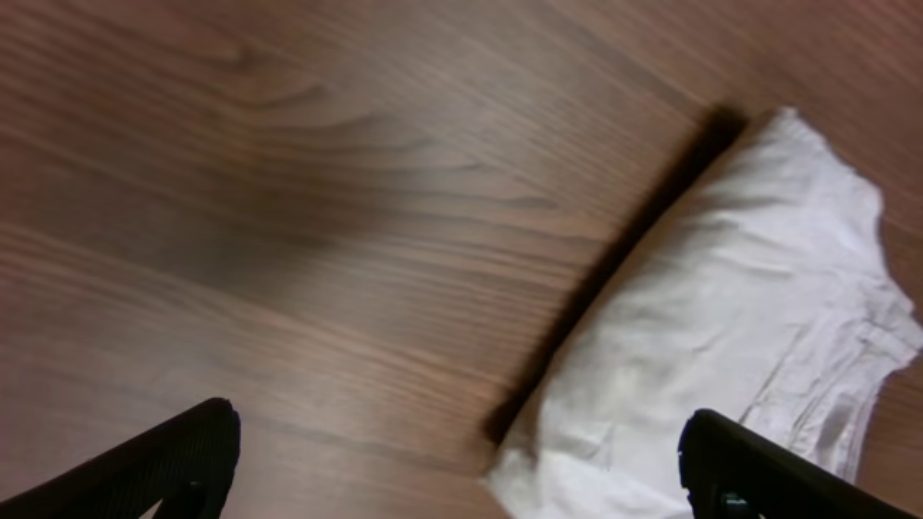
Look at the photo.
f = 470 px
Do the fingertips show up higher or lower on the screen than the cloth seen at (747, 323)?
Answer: lower
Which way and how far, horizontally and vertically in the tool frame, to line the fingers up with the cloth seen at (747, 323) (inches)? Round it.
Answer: right 8 and down 4
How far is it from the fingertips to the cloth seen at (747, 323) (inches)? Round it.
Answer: 12
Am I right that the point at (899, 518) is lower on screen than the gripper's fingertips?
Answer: yes
